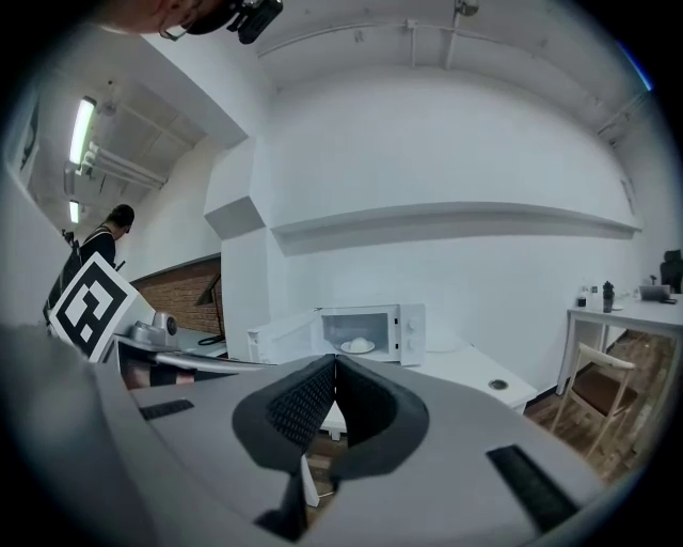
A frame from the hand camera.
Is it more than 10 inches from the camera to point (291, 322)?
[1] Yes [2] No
1

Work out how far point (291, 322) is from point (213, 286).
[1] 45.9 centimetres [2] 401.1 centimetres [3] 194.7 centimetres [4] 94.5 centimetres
4

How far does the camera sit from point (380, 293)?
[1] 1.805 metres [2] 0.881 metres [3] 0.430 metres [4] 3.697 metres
2

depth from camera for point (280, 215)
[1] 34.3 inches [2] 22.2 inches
1

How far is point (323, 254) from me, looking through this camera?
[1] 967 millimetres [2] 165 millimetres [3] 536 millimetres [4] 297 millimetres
1

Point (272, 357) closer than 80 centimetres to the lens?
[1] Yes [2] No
1

